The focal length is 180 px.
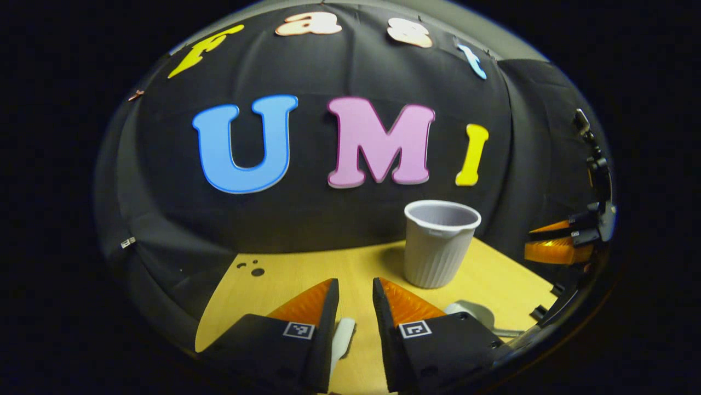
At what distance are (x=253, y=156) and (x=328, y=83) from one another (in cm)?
24.7

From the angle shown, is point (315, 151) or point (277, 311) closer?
point (277, 311)

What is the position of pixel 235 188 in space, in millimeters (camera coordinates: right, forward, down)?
(-272, 347, -33)

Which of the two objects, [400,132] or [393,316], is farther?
[400,132]

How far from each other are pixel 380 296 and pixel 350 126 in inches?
14.17

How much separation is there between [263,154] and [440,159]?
1.475 feet

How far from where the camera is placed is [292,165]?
14.42 inches

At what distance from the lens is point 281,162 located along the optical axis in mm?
353

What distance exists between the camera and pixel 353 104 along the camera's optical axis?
32.8 cm

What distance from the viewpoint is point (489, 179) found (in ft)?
1.55

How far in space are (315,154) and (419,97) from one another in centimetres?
31.4

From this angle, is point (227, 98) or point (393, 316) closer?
point (393, 316)

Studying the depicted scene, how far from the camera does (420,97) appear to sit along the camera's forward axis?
347mm

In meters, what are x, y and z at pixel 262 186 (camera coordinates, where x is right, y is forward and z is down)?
(-0.200, 0.362, -0.038)

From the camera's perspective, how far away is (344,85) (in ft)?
1.01

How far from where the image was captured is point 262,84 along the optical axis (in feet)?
0.87

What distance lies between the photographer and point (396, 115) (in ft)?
1.17
